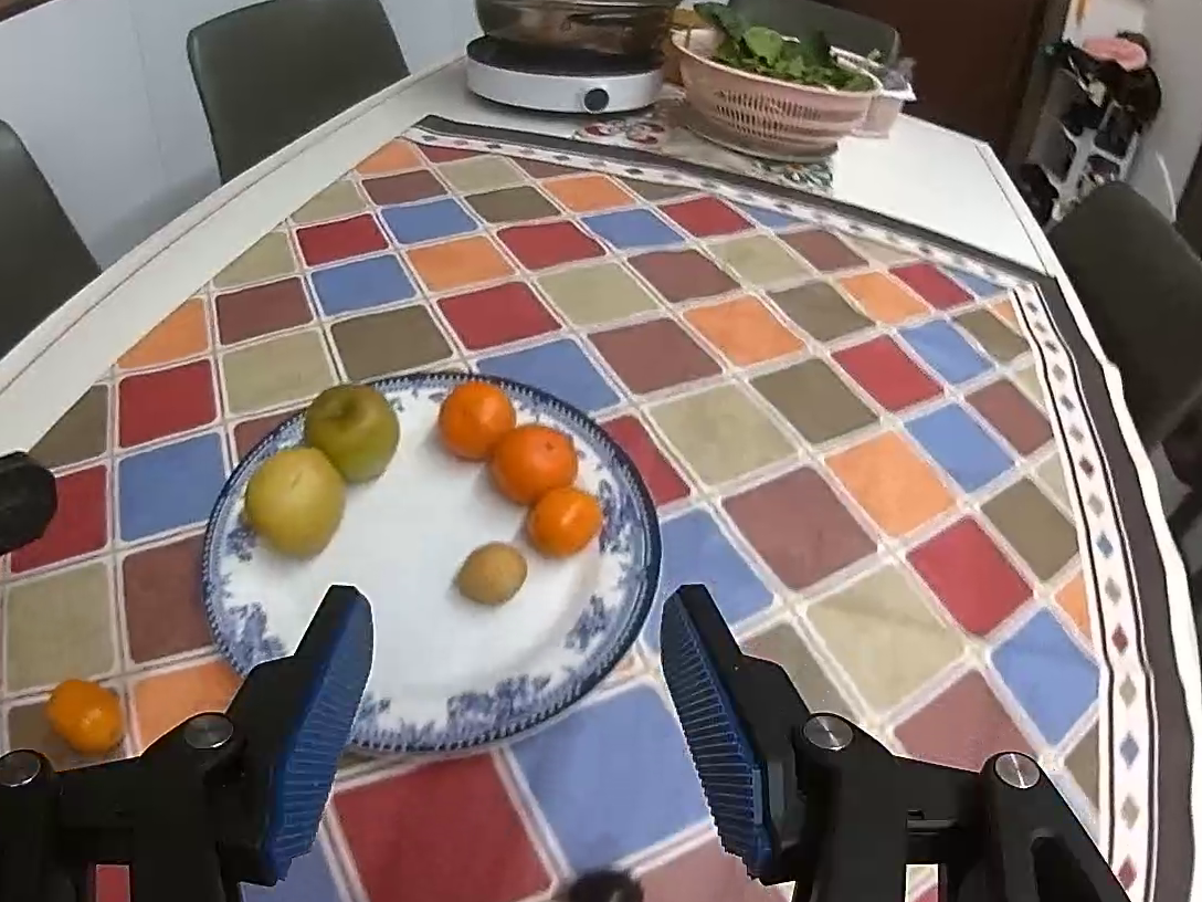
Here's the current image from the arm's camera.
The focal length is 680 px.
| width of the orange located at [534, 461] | 4.2 centimetres |
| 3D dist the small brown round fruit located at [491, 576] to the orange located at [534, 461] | 6.2 centimetres |
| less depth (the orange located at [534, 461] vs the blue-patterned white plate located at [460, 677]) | the blue-patterned white plate |
